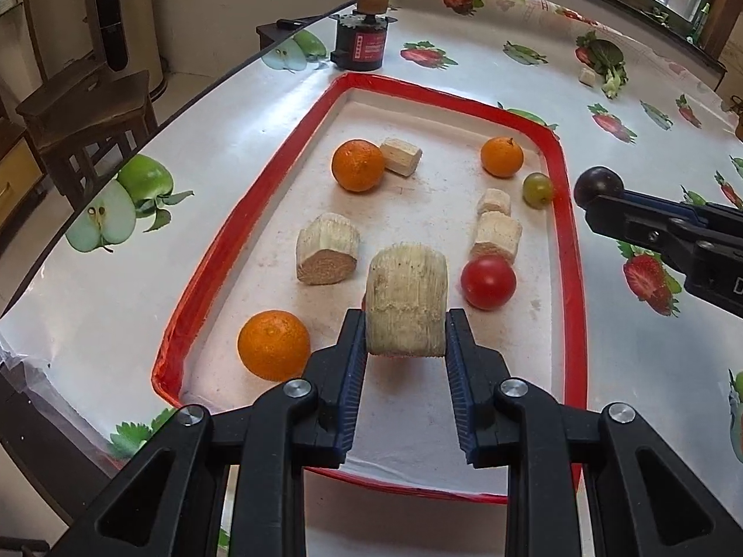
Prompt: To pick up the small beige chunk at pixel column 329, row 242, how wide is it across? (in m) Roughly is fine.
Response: About 0.03 m, judging by the image.

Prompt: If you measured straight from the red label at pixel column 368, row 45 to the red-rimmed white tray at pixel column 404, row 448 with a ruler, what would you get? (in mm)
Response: 369 mm or so.

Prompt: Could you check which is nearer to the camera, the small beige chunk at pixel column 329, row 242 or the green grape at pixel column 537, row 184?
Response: The small beige chunk is the nearer one.

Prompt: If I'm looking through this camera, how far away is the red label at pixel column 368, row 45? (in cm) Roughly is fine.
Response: That's 36 cm.

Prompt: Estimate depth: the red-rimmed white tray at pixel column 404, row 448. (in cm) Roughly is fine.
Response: The camera is 15 cm from the red-rimmed white tray at pixel column 404, row 448.

